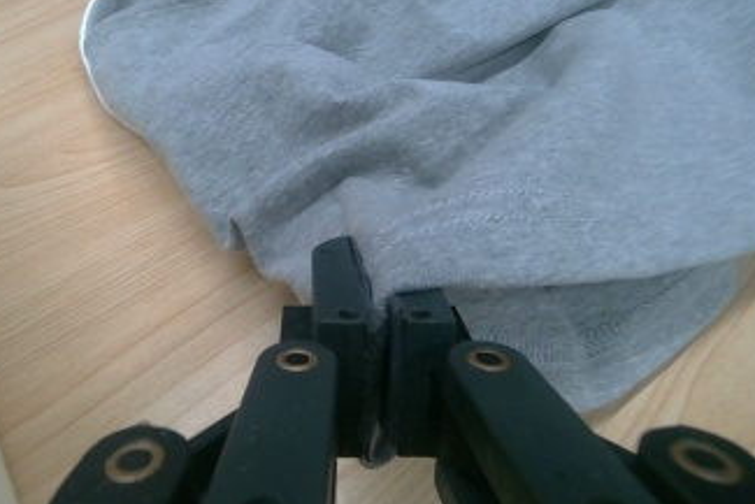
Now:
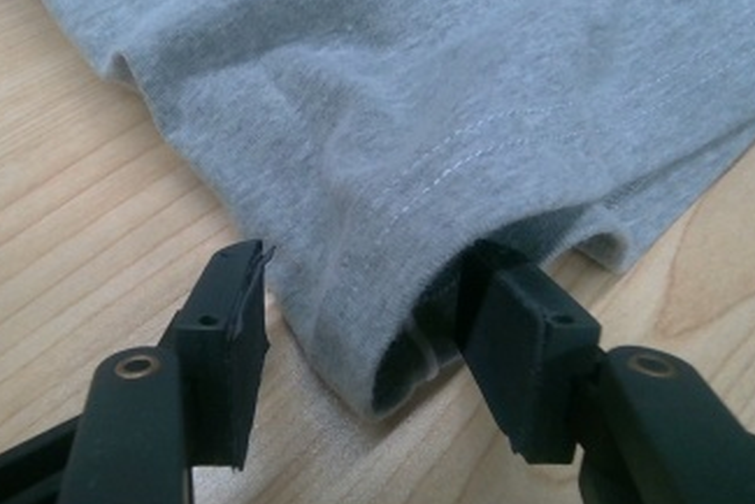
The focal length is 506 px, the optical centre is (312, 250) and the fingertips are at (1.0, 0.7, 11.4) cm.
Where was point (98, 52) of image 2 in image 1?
[224, 227]
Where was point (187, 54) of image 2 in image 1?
[276, 208]
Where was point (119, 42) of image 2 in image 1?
[232, 212]
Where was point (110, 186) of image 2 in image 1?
[222, 328]
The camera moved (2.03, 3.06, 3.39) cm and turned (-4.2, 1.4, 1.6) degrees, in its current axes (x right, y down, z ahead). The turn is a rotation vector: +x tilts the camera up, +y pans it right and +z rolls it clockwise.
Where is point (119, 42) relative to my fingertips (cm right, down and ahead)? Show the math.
In image 1: (232, 212)
Lens distortion: small
Without the rotation = (232, 212) rotated by (4.2, -1.4, -1.6) degrees = (217, 177)
Parallax in y = 177 − 42 = 135 px
Pixels from centre = 177 − 250 = -73 px
Depth = (focal length × move down − pixels from centre × move ahead) ÷ parallax = (506 × 3.06 − (-73) × 3.39) ÷ 135 = (1548.36 − (-247.47)) ÷ 135 = 1795.83 ÷ 135 = 13.3 cm
Right of the camera = (x − centre x) × depth ÷ focal length = (119 − 312) × 13.3 ÷ 506 = -5.1 cm
Down from the camera = (y − centre y) × depth ÷ focal length = (42 − 250) × 13.3 ÷ 506 = -5.5 cm
From the fingertips = (right, down, depth) − fingertips = (-5.1, -5.5, 13.3) − (1.0, 0.7, 11.4) = (-6.1, -6.2, 1.9) cm
Would the fingertips close on that exact spot? no
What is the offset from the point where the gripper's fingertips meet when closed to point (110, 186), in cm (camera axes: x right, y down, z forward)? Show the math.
In image 1: (222, 328)
Lens distortion: small
Without the rotation = (222, 328) rotated by (4.2, -1.4, -1.6) degrees = (212, 293)
Parallax in y = 293 − 186 = 107 px
Pixels from centre = 293 − 250 = 43 px
Depth = (focal length × move down − pixels from centre × move ahead) ÷ parallax = (506 × 3.06 − 43 × 3.39) ÷ 107 = (1548.36 − 145.77) ÷ 107 = 1402.59 ÷ 107 = 13.1 cm
Right of the camera = (x − centre x) × depth ÷ focal length = (110 − 312) × 13.1 ÷ 506 = -5.2 cm
Down from the camera = (y − centre y) × depth ÷ focal length = (186 − 250) × 13.1 ÷ 506 = -1.7 cm
From the fingertips = (right, down, depth) − fingertips = (-5.2, -1.7, 13.1) − (1.0, 0.7, 11.4) = (-6.2, -2.4, 1.7) cm
Would the fingertips close on that exact spot? no
